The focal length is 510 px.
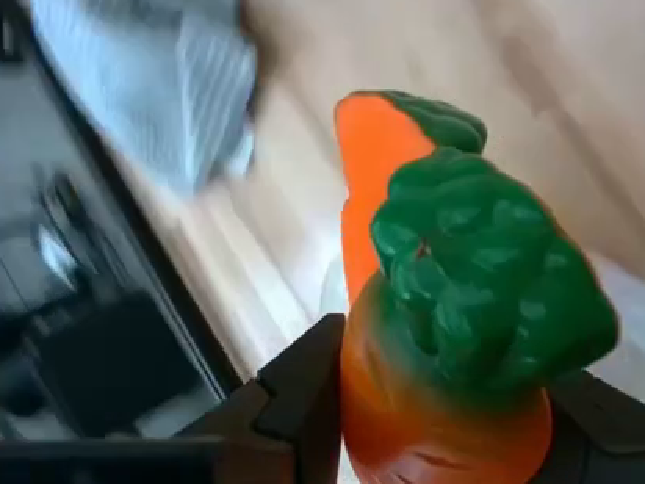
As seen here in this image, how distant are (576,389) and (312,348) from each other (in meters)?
0.042

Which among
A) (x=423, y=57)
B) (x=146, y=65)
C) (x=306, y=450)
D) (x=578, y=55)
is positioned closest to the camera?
(x=306, y=450)

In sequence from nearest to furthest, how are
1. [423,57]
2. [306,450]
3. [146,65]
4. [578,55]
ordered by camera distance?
[306,450]
[578,55]
[423,57]
[146,65]

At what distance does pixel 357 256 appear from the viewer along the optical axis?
9.2cm

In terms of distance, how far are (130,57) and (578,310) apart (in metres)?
0.342

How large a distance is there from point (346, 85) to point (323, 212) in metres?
0.084

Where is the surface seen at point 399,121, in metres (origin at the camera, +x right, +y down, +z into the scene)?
(0.015, -0.023, 0.097)

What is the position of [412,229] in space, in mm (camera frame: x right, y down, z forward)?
(13, -2, 69)

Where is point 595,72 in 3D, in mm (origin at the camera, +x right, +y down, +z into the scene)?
(107, -66, 191)

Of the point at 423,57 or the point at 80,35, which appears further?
the point at 80,35

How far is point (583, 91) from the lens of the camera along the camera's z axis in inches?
7.72

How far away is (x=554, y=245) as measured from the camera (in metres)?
0.063

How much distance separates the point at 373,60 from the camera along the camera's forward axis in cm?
26.6

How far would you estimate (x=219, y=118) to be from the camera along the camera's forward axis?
1.095 ft

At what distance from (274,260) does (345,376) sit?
1.004 ft

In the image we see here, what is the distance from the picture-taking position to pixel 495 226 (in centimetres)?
6.5

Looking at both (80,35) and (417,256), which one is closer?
(417,256)

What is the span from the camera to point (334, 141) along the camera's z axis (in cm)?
30.4

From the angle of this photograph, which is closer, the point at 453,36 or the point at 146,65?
the point at 453,36

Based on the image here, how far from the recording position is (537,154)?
21.7 cm

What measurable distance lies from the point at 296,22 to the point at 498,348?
0.906ft

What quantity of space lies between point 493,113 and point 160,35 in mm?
206

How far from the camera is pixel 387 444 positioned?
7.5cm
